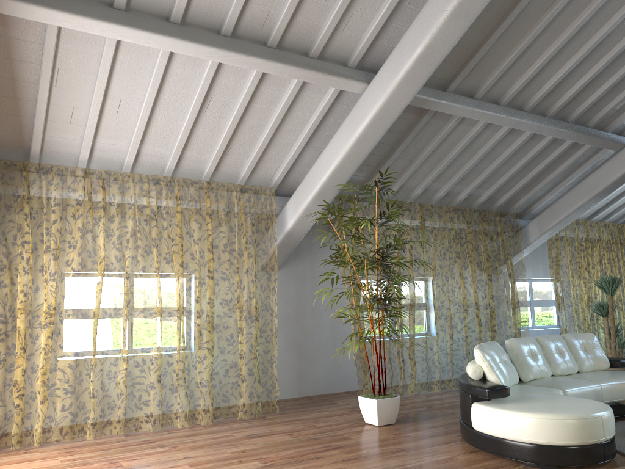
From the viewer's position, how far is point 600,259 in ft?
51.8

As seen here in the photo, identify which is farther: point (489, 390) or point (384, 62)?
point (384, 62)

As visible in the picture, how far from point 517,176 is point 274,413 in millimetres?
4807

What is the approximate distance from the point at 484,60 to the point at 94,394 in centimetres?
978

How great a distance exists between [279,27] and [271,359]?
25.6 ft

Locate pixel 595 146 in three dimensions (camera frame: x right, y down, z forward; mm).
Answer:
(3764, -1174, 7202)

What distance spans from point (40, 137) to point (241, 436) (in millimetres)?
3291

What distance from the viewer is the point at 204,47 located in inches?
171

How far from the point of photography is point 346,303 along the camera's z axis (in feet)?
25.3

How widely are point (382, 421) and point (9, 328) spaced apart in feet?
32.7

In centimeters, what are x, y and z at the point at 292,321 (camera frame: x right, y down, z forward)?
(-27, 116, 723)

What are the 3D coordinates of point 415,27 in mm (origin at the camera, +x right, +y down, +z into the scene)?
(875, -1747, 4577)

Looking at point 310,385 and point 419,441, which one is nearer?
point 419,441

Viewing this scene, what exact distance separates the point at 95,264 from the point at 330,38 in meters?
9.26

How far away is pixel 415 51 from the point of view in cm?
457

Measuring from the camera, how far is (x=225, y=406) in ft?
36.2

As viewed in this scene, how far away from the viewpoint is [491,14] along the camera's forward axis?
16.9 ft

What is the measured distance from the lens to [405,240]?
1164 centimetres

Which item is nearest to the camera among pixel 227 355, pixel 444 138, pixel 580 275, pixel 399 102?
pixel 399 102

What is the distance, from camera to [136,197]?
11506mm

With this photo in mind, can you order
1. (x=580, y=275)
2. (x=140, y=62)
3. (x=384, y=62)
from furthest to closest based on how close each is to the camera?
(x=580, y=275) > (x=384, y=62) > (x=140, y=62)

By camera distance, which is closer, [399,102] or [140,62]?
[140,62]

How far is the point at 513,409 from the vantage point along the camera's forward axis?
13.0 feet
